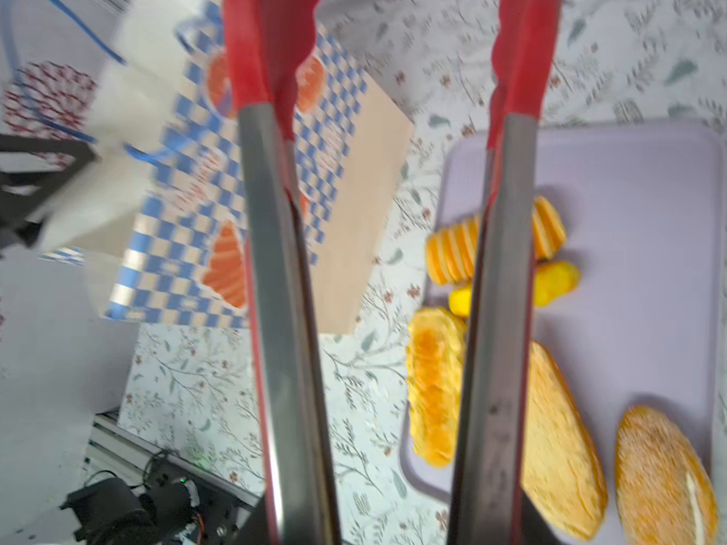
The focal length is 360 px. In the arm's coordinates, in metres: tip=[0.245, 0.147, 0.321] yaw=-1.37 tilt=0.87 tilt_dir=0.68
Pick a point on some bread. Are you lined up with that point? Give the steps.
Bread: at (663, 485)
Where the gripper would land, going straight down: (535, 392)
Error right in the image ≈ 0.083 m
Error up in the image ≈ -0.058 m
Image right, in the arm's axes = (cos(yaw), sin(yaw)) = (cos(-1.37), sin(-1.37)) = (0.199, -0.980)
Image up, in the arm's axes = (-sin(yaw), cos(yaw)) = (0.980, 0.199)
Move = error right · image right + error up · image up = 0.083 · (0.199, -0.980) + (-0.058) · (0.980, 0.199) = (-0.040, -0.093) m
New position = tip + move = (0.245, 0.147) + (-0.040, -0.093) = (0.205, 0.054) m
Distance to move = √((-0.040)² + (-0.093)²) = 0.101 m
Lined up (within 0.02 m)? 0.101 ≥ 0.02, so no
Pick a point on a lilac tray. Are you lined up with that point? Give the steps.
Lilac tray: at (634, 185)
Where the gripper would land, going straight down: (535, 392)
Error right in the image ≈ 0.106 m
Error up in the image ≈ 0.180 m
Image right, in the arm's axes = (cos(yaw), sin(yaw)) = (cos(-1.37), sin(-1.37)) = (0.199, -0.980)
Image up, in the arm's axes = (-sin(yaw), cos(yaw)) = (0.980, 0.199)
Move = error right · image right + error up · image up = 0.106 · (0.199, -0.980) + 0.180 · (0.980, 0.199) = (0.197, -0.068) m
New position = tip + move = (0.245, 0.147) + (0.197, -0.068) = (0.442, 0.079) m
Distance to move = √(0.197² + (-0.068)²) = 0.208 m
Lined up (within 0.02 m)? 0.208 ≥ 0.02, so no
